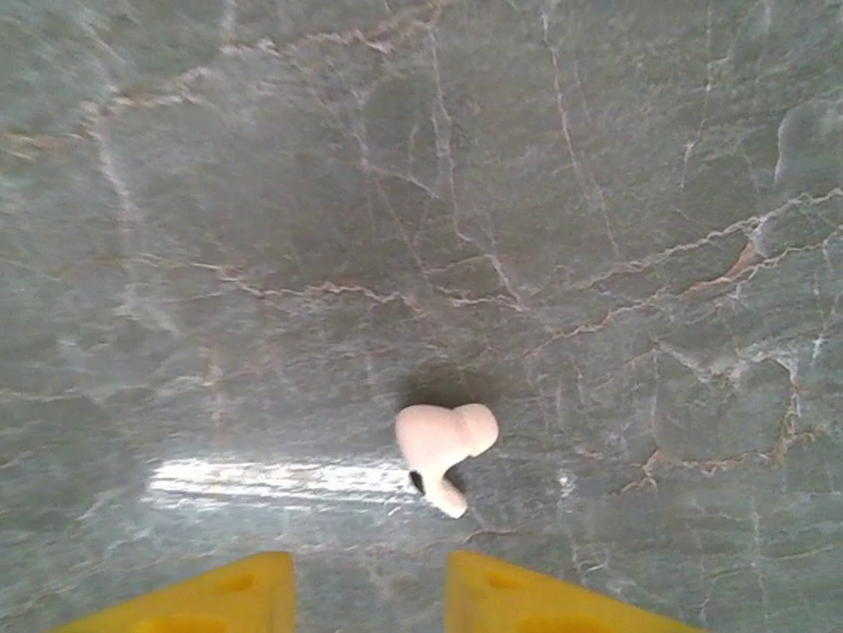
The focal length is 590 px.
how far is the tiny white stemmed plastic earbud away from the gripper tips
a. 1 centimetre
b. 4 centimetres
c. 2 centimetres
d. 8 centimetres
b
